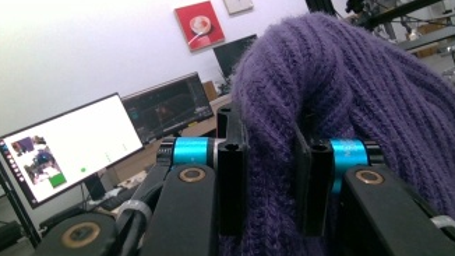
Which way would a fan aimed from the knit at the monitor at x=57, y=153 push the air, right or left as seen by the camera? left
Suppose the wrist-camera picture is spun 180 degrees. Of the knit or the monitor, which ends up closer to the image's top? the monitor
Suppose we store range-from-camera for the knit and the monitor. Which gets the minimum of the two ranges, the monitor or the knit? the knit
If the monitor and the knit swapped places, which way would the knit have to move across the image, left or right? left
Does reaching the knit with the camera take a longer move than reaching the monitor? no
